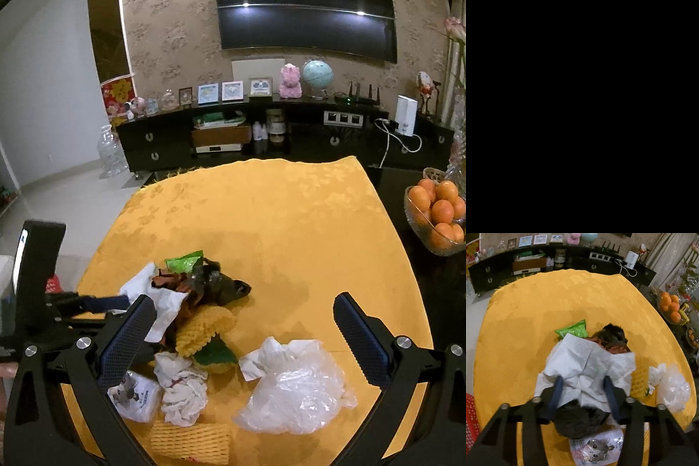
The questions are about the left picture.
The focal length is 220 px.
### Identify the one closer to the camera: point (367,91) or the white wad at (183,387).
the white wad at (183,387)

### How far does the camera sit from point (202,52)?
117.2 cm

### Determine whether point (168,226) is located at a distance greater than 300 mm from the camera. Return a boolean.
true

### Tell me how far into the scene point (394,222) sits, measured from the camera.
34.3 cm

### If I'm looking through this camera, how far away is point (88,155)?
186.1 cm

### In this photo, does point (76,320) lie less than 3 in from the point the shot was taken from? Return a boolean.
false

